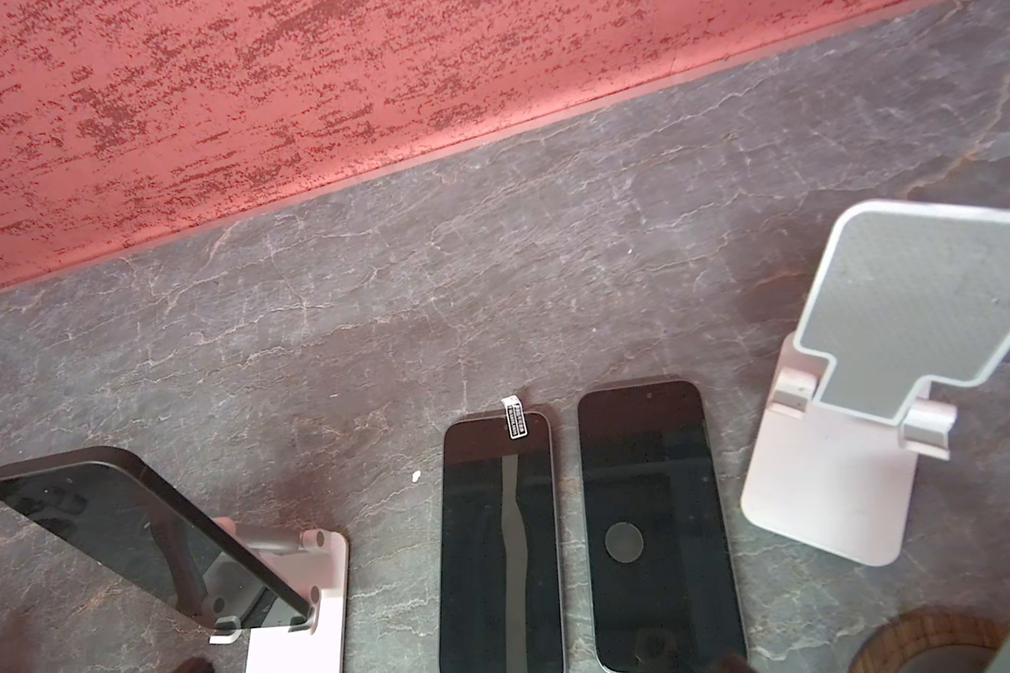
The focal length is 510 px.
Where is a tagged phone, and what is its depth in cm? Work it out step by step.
Pixel: (502, 556)
Endpoints: (440, 553), (558, 553)
Size in the image = 558 - 440 = 118 px
Physical size ≈ 6.9 cm
Depth = focal length * physical size / size in the image = 510 * 6.9 / 118 = 29.8 cm
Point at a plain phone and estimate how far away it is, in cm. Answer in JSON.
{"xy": [661, 534], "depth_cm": 26.6}
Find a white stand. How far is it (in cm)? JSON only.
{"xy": [932, 316], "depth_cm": 19.2}
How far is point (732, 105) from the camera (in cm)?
37.1
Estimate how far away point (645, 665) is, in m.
0.25
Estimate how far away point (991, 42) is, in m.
0.32
